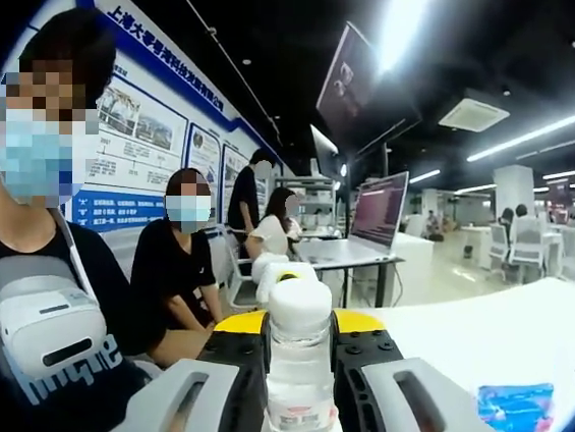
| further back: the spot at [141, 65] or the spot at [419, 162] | the spot at [419, 162] |
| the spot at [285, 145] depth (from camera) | 4.90 m |
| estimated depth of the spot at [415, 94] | 2.18 m |
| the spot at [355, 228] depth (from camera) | 0.82 m |
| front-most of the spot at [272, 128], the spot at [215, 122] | the spot at [215, 122] |
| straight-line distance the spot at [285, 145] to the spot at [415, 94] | 3.23 m |
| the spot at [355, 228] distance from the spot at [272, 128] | 3.71 m |
